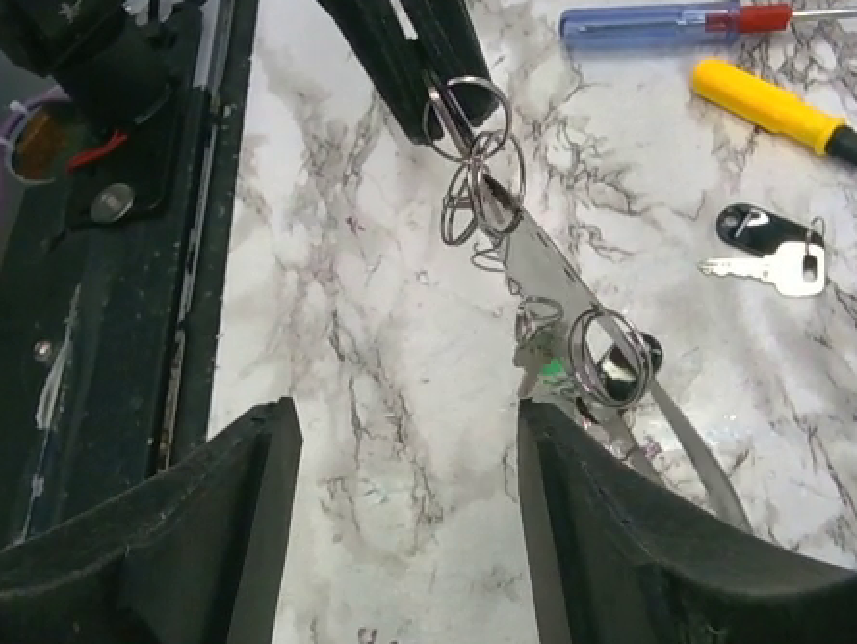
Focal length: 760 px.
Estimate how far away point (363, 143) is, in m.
0.447
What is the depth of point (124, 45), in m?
0.461
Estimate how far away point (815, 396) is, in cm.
30.8
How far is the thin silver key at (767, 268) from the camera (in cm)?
32.1
